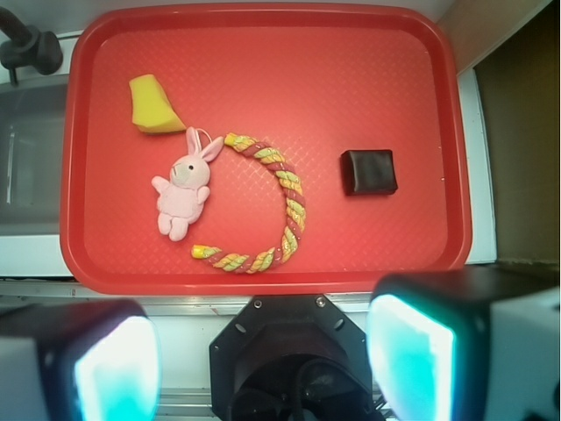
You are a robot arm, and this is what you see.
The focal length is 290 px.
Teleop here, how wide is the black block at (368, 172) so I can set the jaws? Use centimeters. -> Around 4.9 cm across.
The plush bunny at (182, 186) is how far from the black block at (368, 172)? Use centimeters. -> My estimate is 17.3 cm.
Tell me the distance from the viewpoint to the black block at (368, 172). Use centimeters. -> 27.2 cm, roughly.
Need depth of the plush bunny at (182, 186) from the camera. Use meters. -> Depth: 0.259 m.
